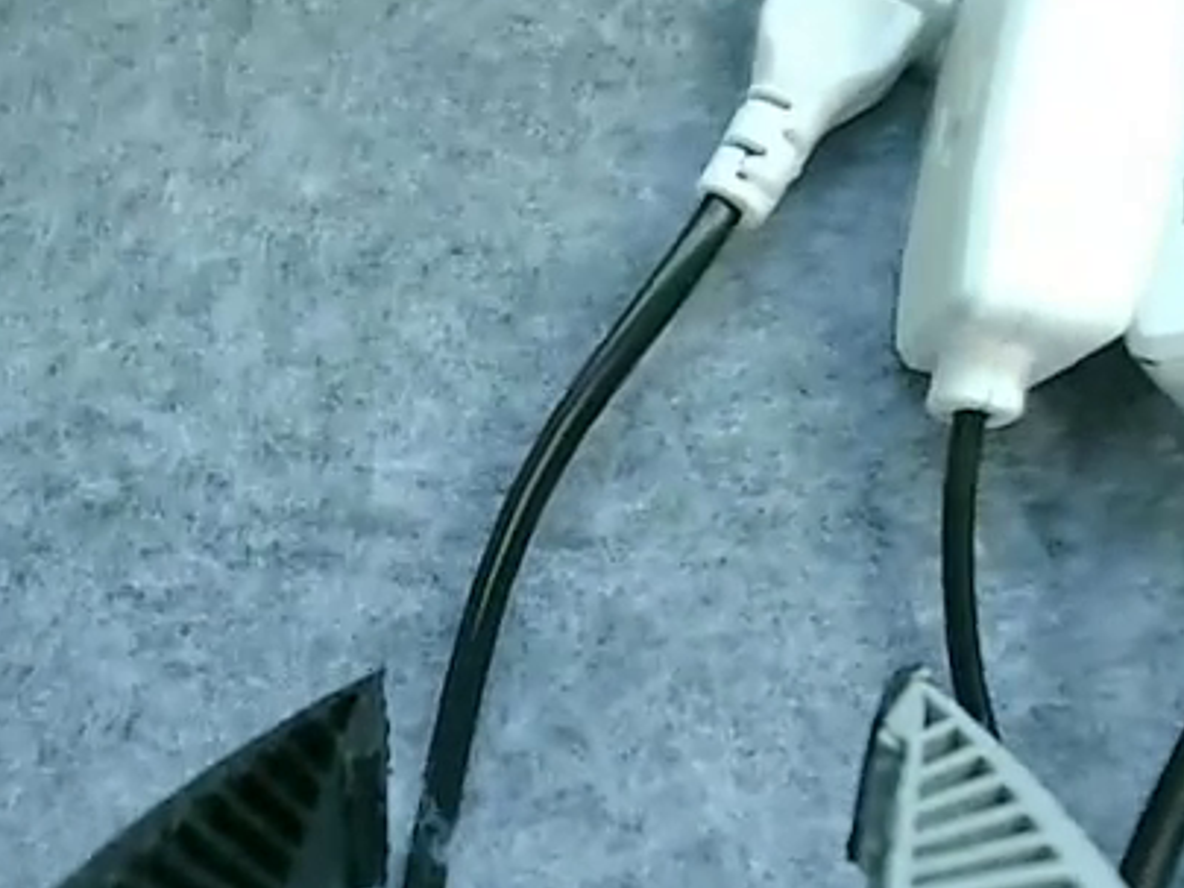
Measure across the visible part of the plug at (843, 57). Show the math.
Actual size ≈ 1.8 cm
Opposite edges: (757, 29), (899, 75)
Apparent size = √((899 − 757)² + (75 − 29)²) = 149 px
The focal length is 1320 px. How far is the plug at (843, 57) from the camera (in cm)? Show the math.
Distance = focal length × actual size / apparent size = 1320 × 1.8 / 149 = 15.9 cm
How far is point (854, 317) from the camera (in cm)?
16.1
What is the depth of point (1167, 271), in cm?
13.8
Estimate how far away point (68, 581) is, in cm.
16.1
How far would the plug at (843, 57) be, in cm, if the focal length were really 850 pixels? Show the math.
Distance = focal length × actual size / apparent size = 850 × 1.8 / 149 = 10.3 cm
